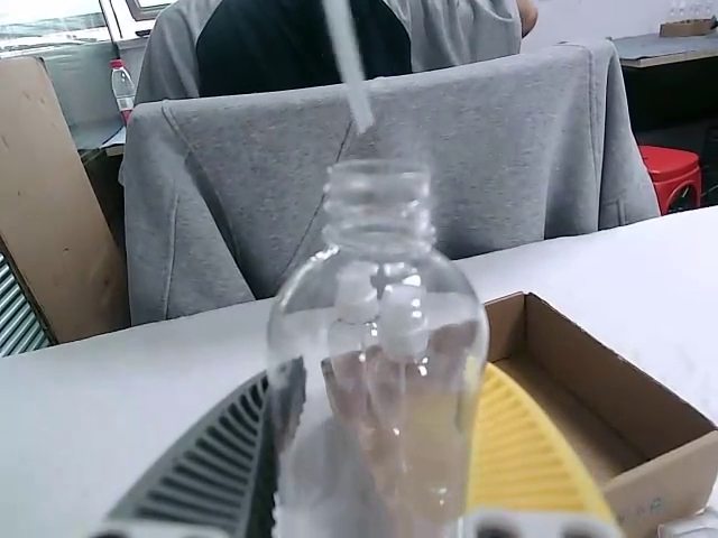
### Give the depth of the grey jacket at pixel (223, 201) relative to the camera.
47.3 cm

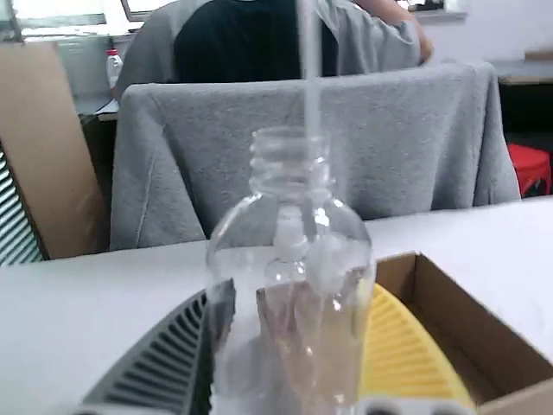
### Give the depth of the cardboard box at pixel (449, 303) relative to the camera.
32.9 cm

